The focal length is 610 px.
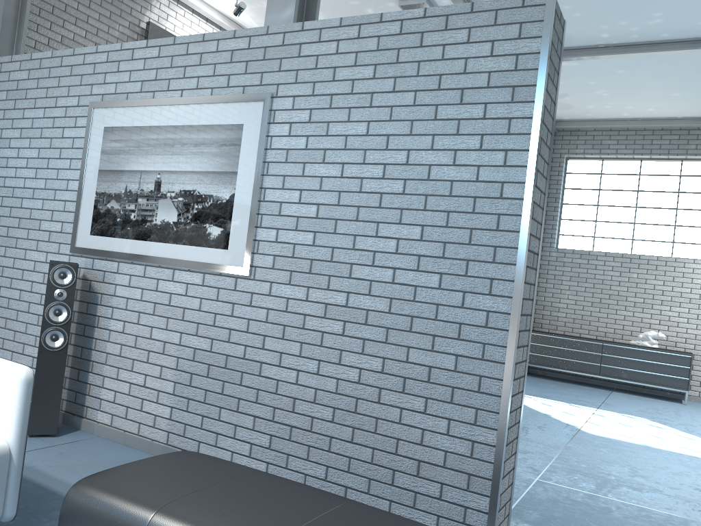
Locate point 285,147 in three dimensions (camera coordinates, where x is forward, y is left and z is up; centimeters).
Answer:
(327, 35, 62)

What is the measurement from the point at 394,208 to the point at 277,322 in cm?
87

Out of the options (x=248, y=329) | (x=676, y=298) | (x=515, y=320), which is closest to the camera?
(x=515, y=320)

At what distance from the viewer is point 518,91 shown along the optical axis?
8.83ft

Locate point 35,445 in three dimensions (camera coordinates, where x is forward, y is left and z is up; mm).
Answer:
(3450, 1791, -1037)

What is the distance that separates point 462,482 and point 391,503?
0.37 m

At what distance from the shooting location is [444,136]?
2842mm

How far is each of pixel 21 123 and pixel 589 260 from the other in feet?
25.9

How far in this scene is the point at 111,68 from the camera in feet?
13.1

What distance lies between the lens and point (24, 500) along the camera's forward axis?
2.71 m

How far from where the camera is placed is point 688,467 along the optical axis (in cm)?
475

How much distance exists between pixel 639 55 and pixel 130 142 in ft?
17.7

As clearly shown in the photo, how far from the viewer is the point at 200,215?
138 inches

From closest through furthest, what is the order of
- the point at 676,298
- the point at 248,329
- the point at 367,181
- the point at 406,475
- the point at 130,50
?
the point at 406,475, the point at 367,181, the point at 248,329, the point at 130,50, the point at 676,298

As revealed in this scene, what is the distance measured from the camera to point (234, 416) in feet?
10.8

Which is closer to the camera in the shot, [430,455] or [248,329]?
[430,455]

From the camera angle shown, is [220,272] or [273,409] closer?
[273,409]

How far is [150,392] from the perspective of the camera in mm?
3595

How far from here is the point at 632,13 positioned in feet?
19.1

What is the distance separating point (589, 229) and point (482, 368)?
7.68 meters

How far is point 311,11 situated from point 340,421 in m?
2.33

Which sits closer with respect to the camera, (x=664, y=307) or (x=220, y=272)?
(x=220, y=272)

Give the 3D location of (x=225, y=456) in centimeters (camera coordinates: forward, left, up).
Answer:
(330, 68, -105)
